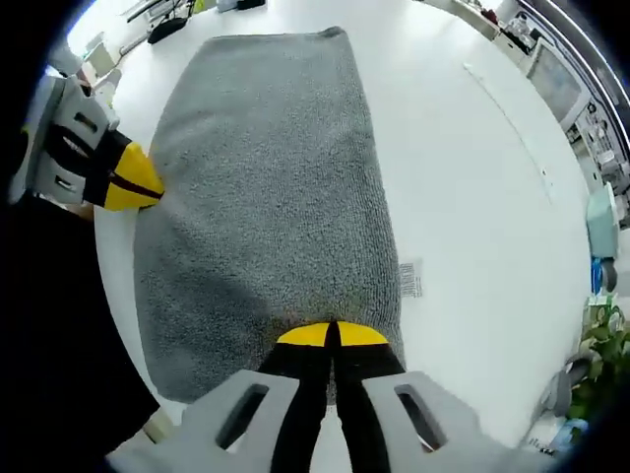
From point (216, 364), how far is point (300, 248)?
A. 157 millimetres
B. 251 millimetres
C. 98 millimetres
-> C
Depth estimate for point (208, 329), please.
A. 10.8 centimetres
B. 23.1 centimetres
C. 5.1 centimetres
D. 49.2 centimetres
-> A
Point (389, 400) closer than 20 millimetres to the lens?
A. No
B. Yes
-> A
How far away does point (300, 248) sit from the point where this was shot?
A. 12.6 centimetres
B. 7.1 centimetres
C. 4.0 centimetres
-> A
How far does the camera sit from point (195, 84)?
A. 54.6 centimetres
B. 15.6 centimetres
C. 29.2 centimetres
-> B
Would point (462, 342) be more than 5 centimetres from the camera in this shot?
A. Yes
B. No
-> A
